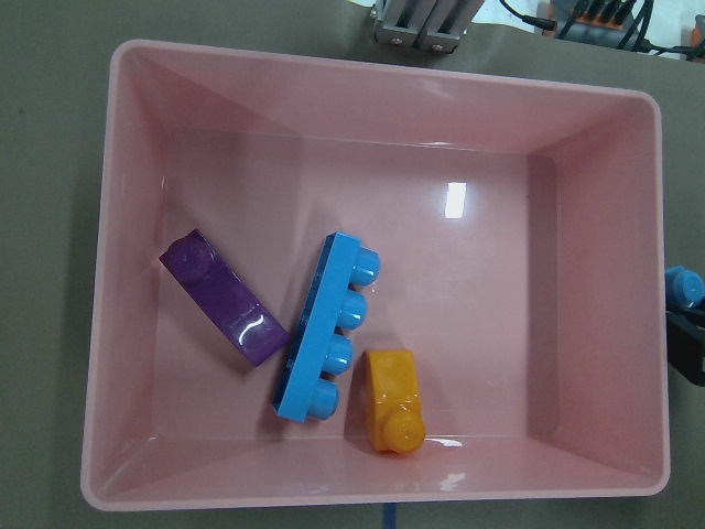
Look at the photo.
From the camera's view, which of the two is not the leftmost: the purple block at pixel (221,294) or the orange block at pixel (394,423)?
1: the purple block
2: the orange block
2
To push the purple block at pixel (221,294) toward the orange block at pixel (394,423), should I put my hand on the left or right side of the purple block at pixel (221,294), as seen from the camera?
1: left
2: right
1
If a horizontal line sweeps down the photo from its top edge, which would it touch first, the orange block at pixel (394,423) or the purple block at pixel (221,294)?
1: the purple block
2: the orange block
1
